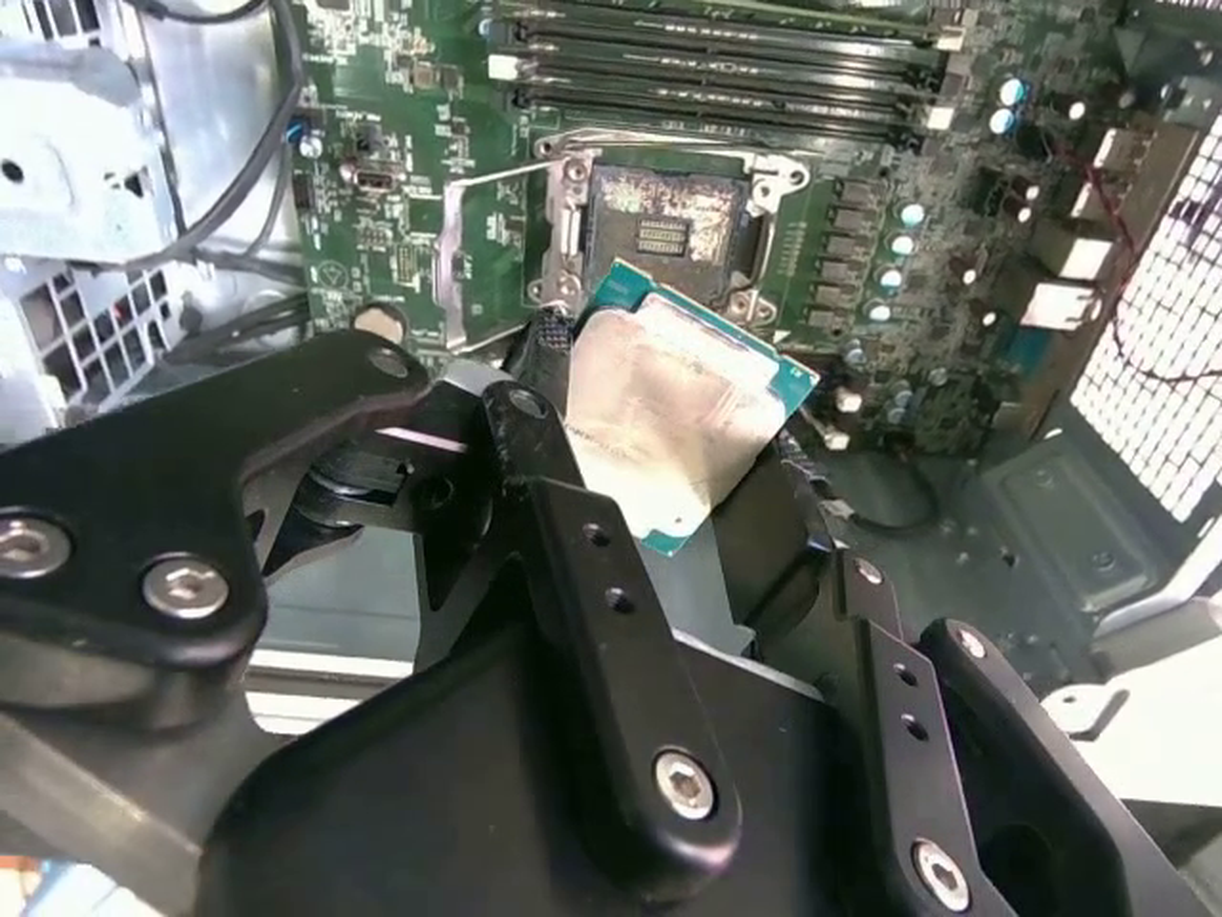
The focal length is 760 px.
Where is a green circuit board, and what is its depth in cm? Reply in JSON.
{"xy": [434, 96], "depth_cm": 27.0}
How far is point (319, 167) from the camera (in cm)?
28.5
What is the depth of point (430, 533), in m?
0.109
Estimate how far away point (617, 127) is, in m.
0.273
